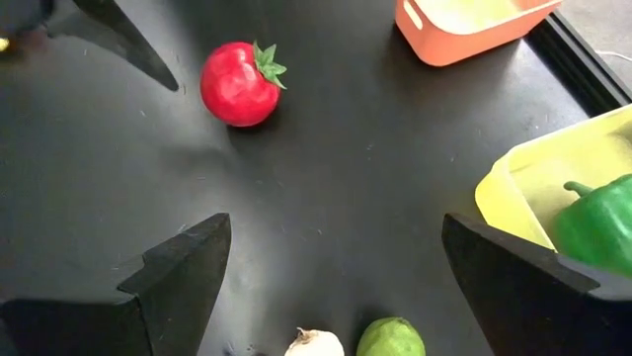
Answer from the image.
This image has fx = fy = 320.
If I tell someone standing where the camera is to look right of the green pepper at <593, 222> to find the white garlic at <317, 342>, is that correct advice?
no
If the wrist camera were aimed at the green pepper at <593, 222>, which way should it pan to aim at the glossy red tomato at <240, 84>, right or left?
left
